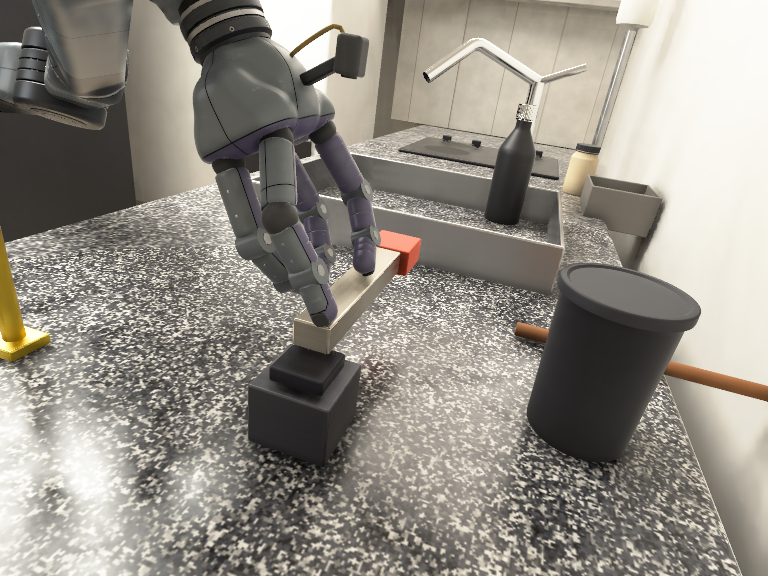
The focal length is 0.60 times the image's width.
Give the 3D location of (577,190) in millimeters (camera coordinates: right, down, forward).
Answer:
(514, -259, 1245)

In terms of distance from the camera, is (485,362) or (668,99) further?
(668,99)

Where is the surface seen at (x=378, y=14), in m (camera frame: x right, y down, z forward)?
(-0.026, -1.269, 2.176)

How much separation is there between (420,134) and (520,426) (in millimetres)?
1835

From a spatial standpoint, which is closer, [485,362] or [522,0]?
[485,362]

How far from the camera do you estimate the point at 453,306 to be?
56.9cm

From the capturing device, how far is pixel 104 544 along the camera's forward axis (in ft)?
0.837

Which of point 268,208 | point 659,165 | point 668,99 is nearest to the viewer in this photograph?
point 268,208

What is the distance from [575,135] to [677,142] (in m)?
1.324

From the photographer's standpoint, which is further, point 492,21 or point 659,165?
point 492,21

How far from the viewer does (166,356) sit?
0.411 m

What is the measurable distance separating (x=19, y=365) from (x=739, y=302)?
771mm

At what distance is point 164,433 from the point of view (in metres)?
0.331

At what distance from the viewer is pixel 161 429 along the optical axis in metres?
0.334

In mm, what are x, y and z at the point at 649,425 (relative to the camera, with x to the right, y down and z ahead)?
(231, 119, 407)

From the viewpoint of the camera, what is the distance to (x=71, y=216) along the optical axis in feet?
7.923

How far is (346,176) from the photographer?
1.280 feet

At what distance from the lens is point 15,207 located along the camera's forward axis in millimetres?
2137

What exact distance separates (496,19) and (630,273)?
2.213m

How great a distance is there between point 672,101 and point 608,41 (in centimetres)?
114.9

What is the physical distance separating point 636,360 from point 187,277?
470 millimetres

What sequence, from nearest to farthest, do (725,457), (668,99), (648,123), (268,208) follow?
(268,208) → (725,457) → (668,99) → (648,123)

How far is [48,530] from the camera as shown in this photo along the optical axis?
258 mm
